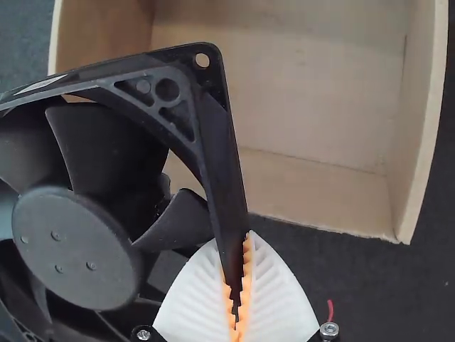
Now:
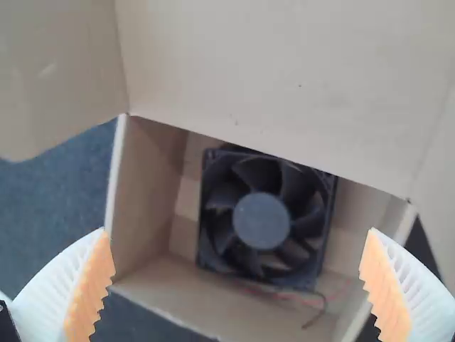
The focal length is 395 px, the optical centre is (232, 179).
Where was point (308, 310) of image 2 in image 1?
[354, 171]
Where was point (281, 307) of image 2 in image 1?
[317, 167]
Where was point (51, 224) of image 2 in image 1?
hidden
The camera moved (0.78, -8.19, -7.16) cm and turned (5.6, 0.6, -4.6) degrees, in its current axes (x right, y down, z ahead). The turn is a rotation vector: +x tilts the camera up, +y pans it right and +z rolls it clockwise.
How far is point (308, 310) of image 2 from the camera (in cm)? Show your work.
In image 1: (354, 171)
Lens distortion: too large to triangulate
Depth by eye ~ 29.3 cm
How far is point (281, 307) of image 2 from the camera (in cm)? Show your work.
In image 1: (317, 167)
Lens distortion: too large to triangulate
Depth by eye ~ 29.4 cm
